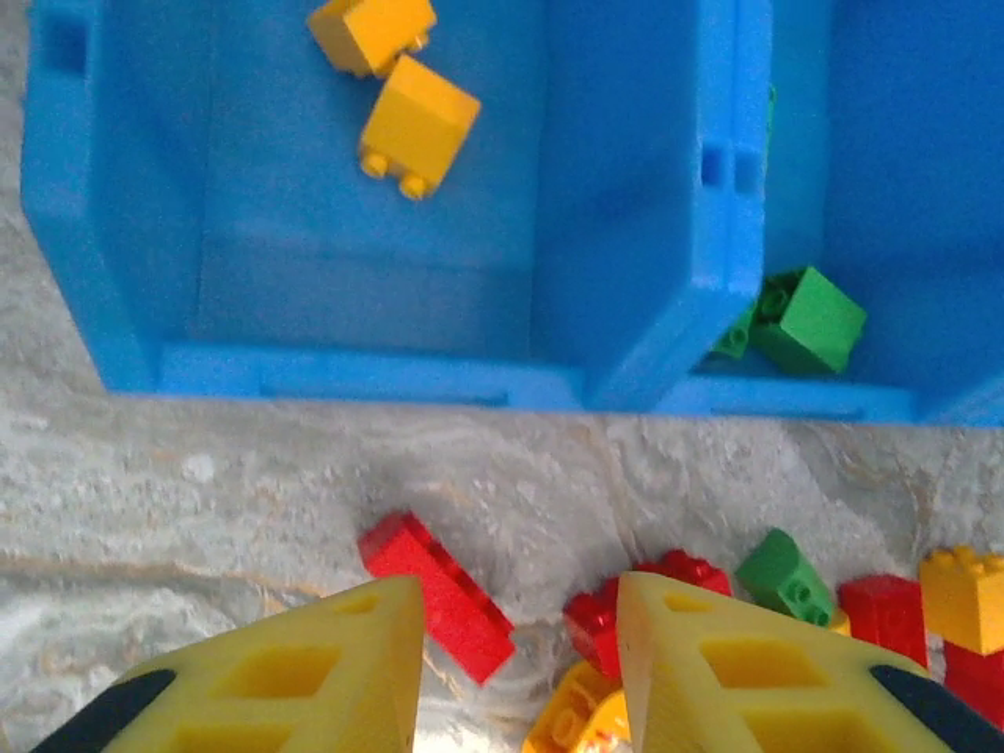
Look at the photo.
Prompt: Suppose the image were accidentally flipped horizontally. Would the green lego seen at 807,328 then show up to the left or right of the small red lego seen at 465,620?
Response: Left

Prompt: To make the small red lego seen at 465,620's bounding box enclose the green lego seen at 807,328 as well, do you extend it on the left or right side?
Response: Right

